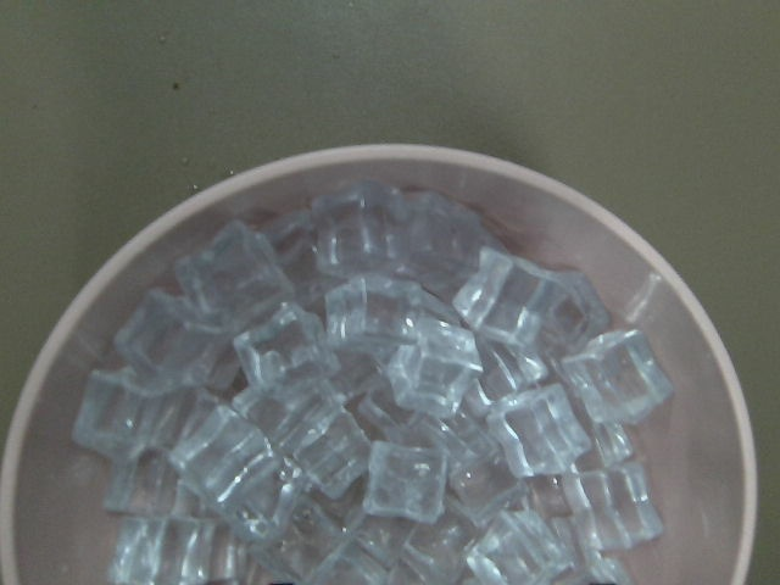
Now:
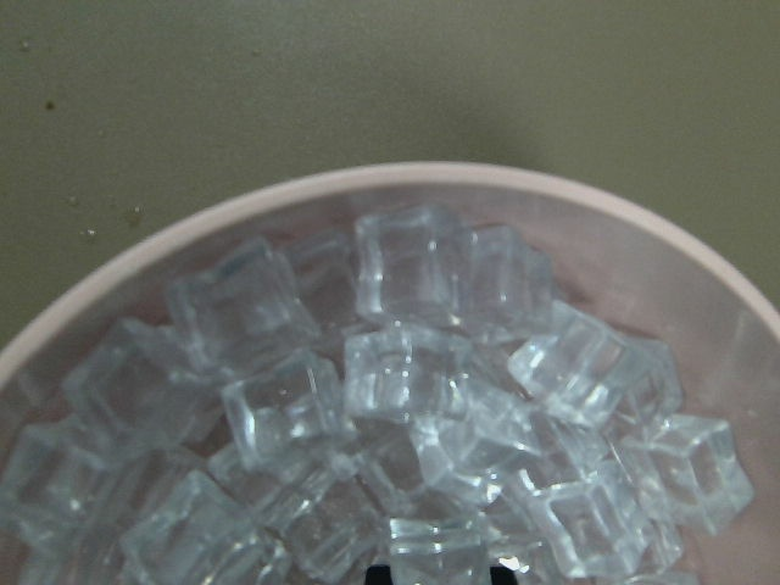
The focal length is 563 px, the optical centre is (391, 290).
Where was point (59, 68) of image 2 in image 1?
[185, 58]
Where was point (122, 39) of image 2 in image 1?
[235, 39]
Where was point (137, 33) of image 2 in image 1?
[246, 35]
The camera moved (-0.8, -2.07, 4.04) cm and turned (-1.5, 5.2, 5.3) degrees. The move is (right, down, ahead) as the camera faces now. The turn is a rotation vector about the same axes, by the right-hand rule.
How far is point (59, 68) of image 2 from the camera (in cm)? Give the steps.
Same point in image 1: (185, 58)
Lens distortion: small
Without the rotation = (185, 58) rotated by (1.5, -5.2, -5.3) degrees = (100, 54)
Disparity in x = 100 - 59 = 41 px
Pixels from centre = 100 - 391 = -291 px
Depth = (focal length * move right - pixels from centre * move ahead) / disparity = (563 * (-0.8) - (-291) * 4.04) / 41 = (-450.4 - (-1175.64)) / 41 = 725.24 / 41 = 17.7 cm
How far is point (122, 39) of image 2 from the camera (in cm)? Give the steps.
Same point in image 1: (235, 39)
Lens distortion: small
Without the rotation = (235, 39) rotated by (1.5, -5.2, -5.3) degrees = (152, 31)
Disparity in x = 152 - 122 = 30 px
Pixels from centre = 152 - 391 = -239 px
Depth = (focal length * move right - pixels from centre * move ahead) / disparity = (563 * (-0.8) - (-239) * 4.04) / 30 = (-450.4 - (-965.56)) / 30 = 515.16 / 30 = 17.2 cm
